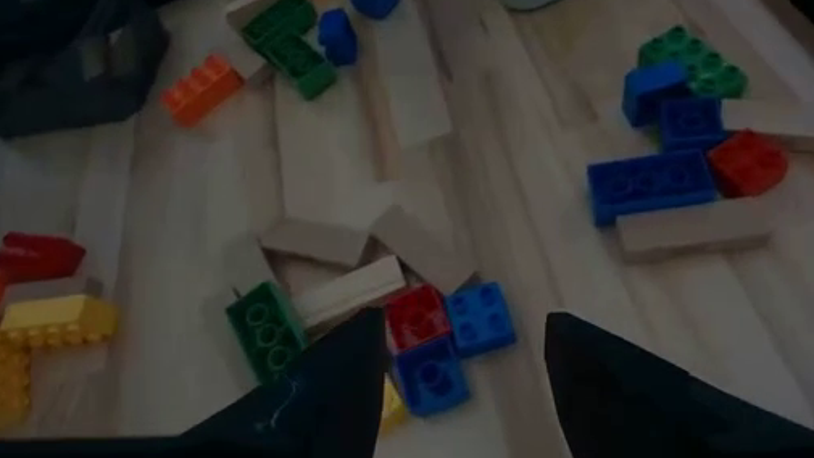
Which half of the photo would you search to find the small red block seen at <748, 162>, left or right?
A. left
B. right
B
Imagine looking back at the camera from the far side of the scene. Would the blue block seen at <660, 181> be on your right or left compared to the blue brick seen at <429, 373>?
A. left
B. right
A
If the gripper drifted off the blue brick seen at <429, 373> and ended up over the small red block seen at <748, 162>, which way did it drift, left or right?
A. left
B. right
B
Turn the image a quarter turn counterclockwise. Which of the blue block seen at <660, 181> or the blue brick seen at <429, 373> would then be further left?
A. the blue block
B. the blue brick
A
